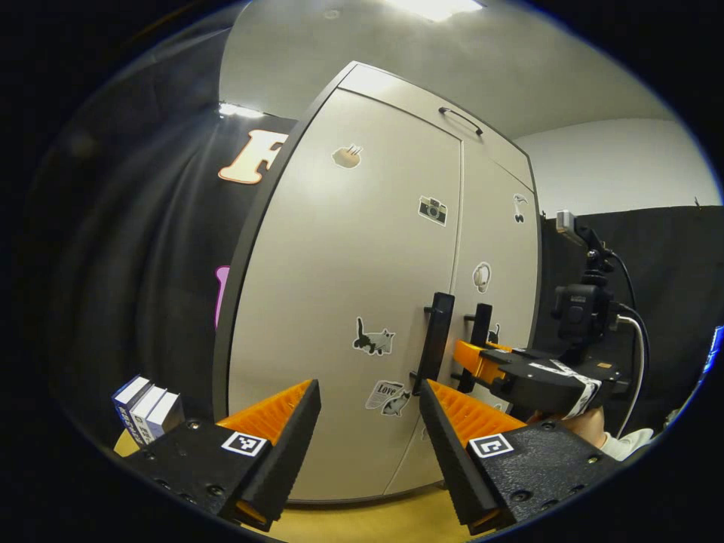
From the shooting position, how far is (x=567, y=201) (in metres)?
1.05

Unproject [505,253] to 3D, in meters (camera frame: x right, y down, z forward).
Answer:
(0.248, -0.037, 0.364)

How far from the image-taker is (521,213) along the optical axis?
39.7 cm

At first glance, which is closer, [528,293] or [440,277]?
[440,277]

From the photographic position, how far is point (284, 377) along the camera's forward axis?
22.8cm

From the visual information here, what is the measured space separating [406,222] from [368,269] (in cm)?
8.8

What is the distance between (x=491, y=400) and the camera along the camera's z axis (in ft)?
1.08

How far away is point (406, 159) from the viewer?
309mm

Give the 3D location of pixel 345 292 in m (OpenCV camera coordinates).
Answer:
(-0.019, 0.026, 0.262)

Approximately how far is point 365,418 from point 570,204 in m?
1.66

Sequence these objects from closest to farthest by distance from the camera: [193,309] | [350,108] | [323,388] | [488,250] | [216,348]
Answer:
[216,348], [323,388], [350,108], [488,250], [193,309]

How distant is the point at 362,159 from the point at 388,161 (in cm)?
3.9

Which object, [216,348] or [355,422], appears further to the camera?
[355,422]

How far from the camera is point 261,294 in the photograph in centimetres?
22.9

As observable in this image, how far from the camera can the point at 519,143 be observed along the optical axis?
1427mm

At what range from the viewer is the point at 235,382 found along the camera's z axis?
207mm

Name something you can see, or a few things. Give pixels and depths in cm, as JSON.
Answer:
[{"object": "tall beige double-door shoe cabinet", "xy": [343, 302], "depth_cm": 26.0}]

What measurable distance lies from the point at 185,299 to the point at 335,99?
28.67 inches
